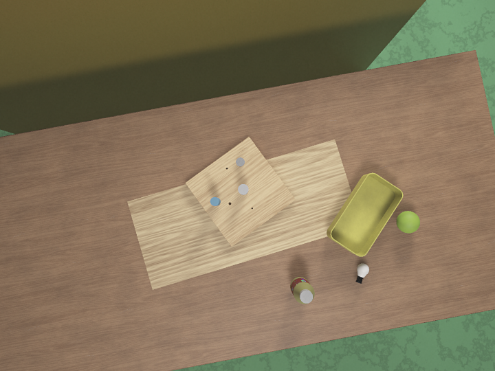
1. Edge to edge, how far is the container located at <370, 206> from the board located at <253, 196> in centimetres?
11
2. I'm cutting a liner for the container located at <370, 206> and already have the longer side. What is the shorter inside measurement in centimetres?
10
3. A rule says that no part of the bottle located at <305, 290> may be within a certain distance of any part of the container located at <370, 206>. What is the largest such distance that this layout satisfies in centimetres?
12
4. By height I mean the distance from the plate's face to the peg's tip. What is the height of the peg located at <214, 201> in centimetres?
6
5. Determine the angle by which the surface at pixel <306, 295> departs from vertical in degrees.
89
